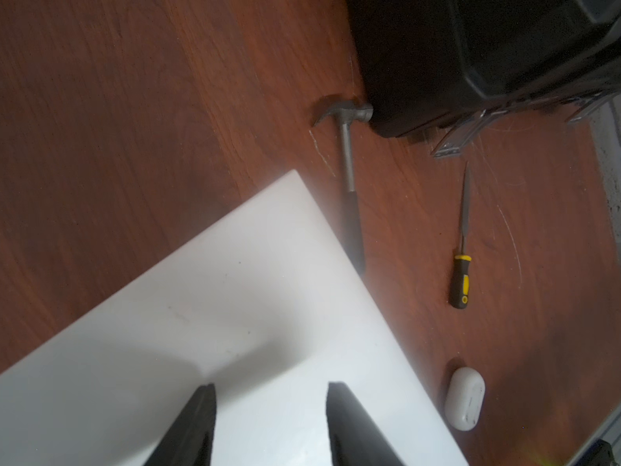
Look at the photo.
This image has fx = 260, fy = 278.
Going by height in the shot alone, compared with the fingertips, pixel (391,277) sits higher.
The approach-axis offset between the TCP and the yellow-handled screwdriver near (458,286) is 20 centimeters.
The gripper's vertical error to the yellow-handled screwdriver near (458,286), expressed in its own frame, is 10 centimeters down.
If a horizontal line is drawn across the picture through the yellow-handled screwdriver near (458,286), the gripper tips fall below it.
